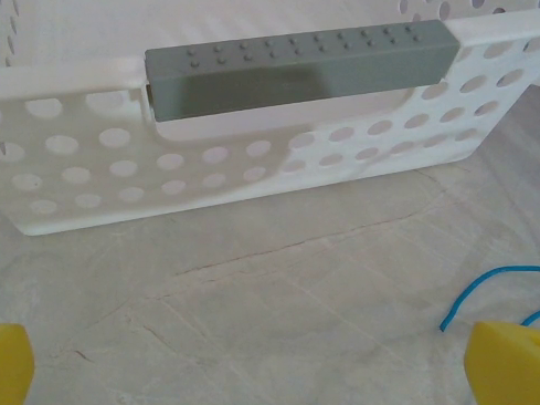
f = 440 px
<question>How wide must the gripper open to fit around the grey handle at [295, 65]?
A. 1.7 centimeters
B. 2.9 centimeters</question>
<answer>A</answer>
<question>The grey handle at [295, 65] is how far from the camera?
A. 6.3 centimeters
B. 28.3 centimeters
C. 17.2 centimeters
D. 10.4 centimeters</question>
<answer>D</answer>
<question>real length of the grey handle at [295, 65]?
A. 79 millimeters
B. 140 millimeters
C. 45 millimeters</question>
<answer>A</answer>
